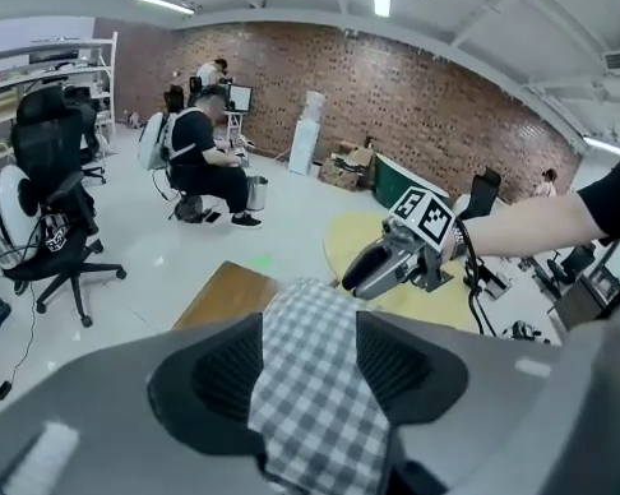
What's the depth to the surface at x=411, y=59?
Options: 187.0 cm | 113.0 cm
187.0 cm
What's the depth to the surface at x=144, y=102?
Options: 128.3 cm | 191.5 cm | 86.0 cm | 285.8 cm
285.8 cm
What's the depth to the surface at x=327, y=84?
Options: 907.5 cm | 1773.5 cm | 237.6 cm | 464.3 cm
237.6 cm
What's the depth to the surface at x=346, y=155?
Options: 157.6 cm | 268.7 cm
268.7 cm
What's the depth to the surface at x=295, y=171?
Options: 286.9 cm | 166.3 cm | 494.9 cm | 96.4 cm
286.9 cm
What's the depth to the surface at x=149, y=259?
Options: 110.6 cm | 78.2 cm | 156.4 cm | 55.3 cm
110.6 cm
